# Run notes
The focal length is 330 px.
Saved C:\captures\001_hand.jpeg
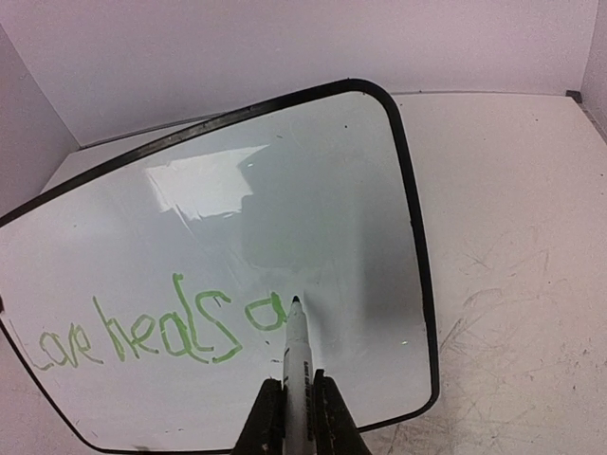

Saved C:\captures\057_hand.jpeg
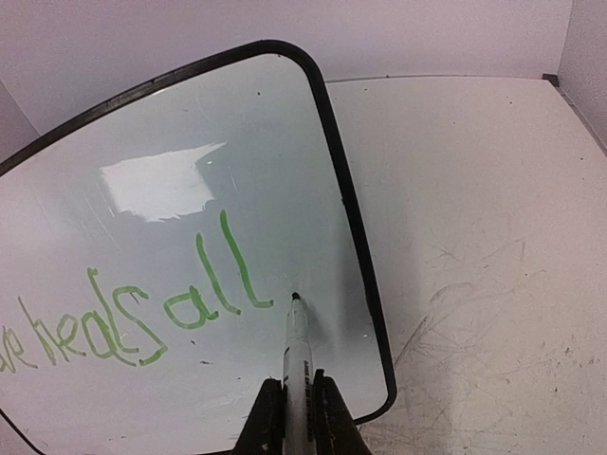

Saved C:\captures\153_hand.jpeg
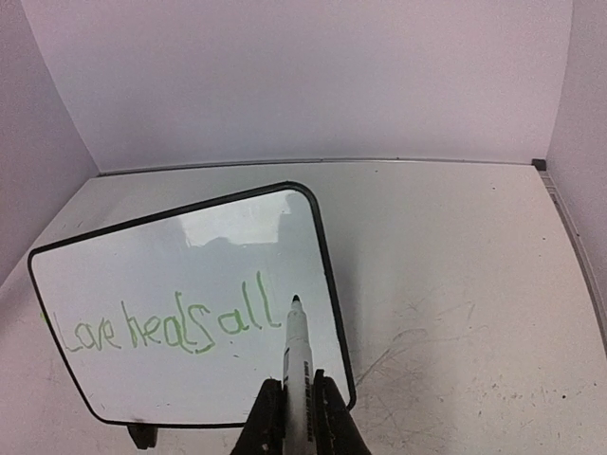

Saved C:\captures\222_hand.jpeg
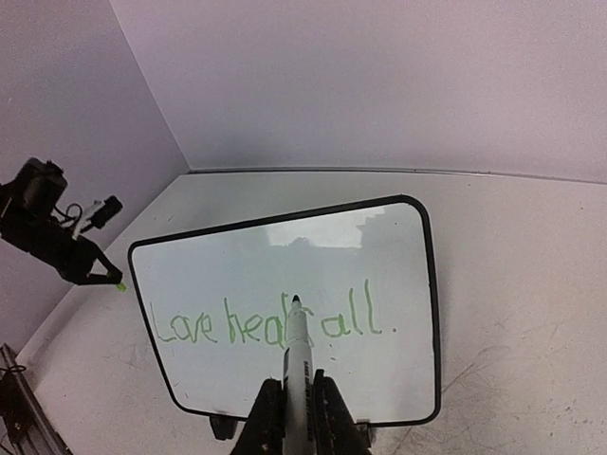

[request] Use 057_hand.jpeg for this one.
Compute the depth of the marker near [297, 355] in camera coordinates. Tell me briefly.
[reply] Roughly 10.2cm from the viewpoint.
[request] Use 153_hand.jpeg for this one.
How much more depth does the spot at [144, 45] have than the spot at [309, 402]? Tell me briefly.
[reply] 47.6cm behind.
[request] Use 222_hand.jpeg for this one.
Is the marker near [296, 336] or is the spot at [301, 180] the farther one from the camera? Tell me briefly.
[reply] My answer is the spot at [301, 180].
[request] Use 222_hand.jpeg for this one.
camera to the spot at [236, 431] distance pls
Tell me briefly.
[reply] Maybe 32.2cm.
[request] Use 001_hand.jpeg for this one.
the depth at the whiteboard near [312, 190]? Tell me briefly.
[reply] Approximately 14.3cm.
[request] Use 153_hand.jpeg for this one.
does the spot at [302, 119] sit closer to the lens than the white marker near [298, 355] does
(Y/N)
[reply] N
